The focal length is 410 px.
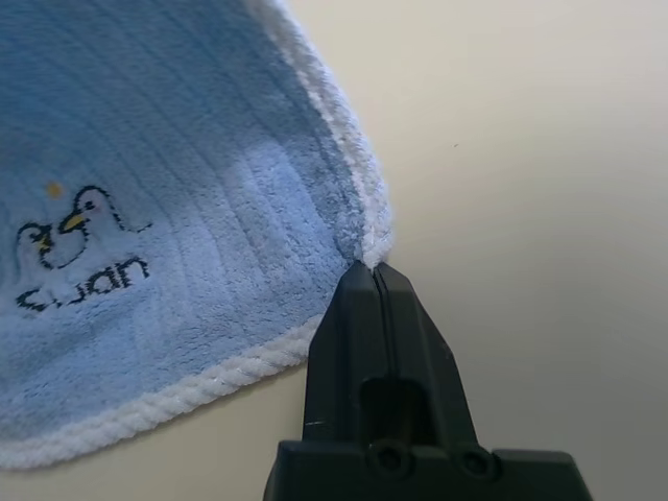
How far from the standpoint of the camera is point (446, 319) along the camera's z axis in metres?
0.14

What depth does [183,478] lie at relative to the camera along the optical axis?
13.5 cm

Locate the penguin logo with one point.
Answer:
(74, 235)

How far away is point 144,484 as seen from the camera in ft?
0.44

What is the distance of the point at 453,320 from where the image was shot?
14.1cm

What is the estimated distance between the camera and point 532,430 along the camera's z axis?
0.13m
